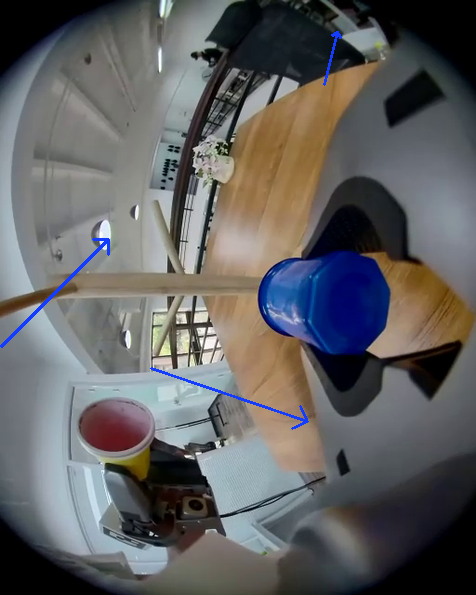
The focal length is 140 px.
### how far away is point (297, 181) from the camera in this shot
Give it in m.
0.241 m

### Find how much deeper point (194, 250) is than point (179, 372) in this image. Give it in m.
4.535 m

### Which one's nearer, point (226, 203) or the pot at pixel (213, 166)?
the pot at pixel (213, 166)

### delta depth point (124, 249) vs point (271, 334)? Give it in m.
4.460 m

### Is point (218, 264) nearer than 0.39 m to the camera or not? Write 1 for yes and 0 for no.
0

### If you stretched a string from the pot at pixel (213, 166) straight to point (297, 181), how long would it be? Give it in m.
0.403 m

